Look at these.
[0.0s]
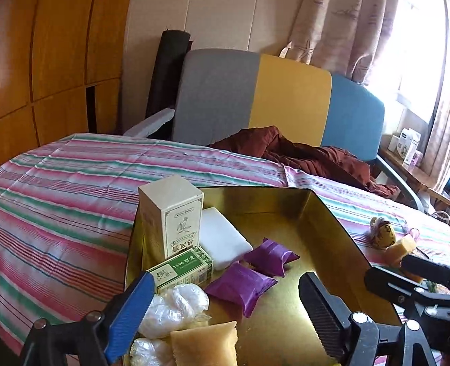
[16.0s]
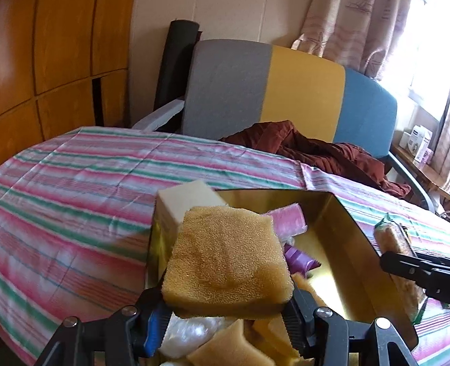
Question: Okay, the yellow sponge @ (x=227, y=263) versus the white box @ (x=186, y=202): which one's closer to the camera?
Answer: yellow sponge

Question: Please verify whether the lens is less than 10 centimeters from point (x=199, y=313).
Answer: yes

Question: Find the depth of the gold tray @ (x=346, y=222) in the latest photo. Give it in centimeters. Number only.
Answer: 27.8

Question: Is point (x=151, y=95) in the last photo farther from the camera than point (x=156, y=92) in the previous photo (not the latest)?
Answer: yes

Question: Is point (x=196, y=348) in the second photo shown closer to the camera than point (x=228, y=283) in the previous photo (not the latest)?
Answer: yes

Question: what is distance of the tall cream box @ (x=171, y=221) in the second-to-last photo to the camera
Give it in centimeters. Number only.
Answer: 19.6

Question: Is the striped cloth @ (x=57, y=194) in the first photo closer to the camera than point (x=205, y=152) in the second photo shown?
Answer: yes

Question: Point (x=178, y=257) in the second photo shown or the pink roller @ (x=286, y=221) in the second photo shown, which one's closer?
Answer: point (x=178, y=257) in the second photo shown

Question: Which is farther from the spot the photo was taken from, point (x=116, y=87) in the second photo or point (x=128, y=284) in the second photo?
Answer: point (x=116, y=87) in the second photo

